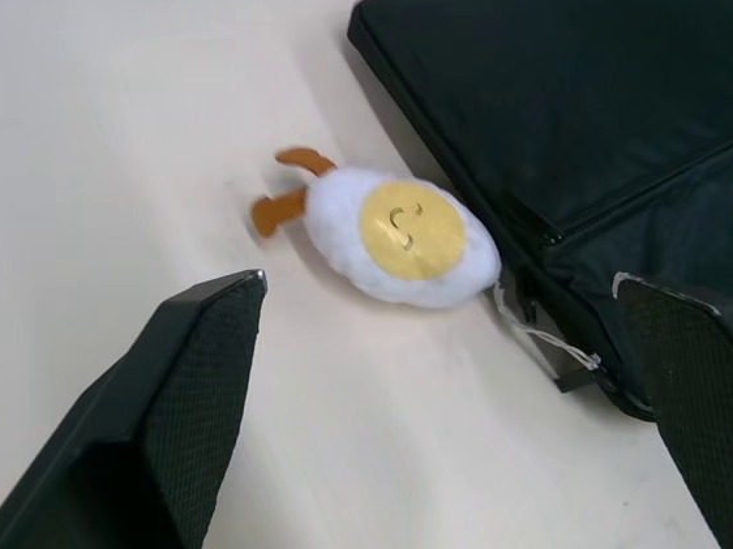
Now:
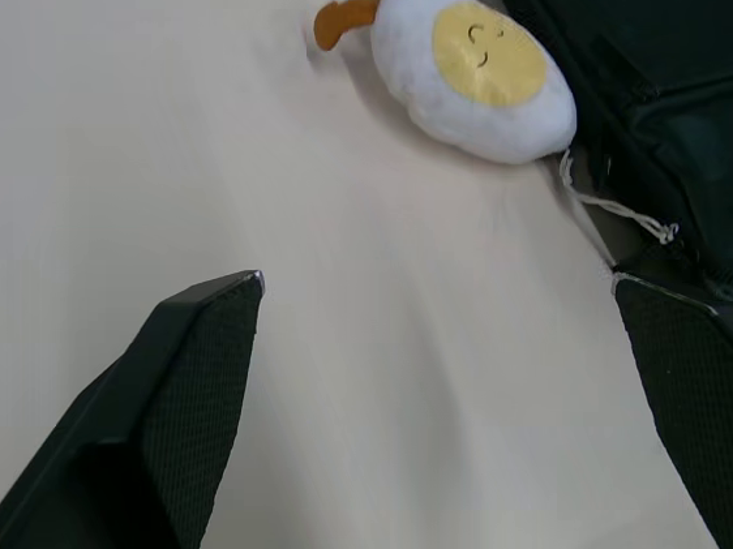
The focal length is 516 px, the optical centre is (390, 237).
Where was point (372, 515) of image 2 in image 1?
out of view
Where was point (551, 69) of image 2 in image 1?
[468, 226]
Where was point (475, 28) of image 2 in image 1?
[395, 212]
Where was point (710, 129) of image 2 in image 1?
[611, 254]
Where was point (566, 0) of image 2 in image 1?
[470, 143]
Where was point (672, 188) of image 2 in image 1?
[589, 321]
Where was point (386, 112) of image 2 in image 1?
[333, 284]
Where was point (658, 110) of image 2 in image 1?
[565, 247]
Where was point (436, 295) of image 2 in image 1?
[411, 462]
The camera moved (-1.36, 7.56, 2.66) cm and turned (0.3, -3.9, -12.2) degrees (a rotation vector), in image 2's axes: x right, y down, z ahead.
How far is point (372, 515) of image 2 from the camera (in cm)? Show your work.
Same point in image 1: out of view, so can't triangulate
Estimated depth ≈ 14.4 cm
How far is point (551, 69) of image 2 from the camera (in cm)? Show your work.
Same point in image 1: (468, 226)
Lens distortion: small
With the camera's turn undone = (468, 226) rotated by (-0.3, 3.9, 12.2) degrees = (504, 249)
Disparity in y = 249 − 69 = 180 px
Pixels from centre = 249 − 237 = 12 px
Depth = (focal length × move down − pixels from centre × move ahead) / disparity = (516 × 7.56 − 12 × 2.66) / 180 = (3900.96 − 31.92) / 180 = 3869.04 / 180 = 21.5 cm
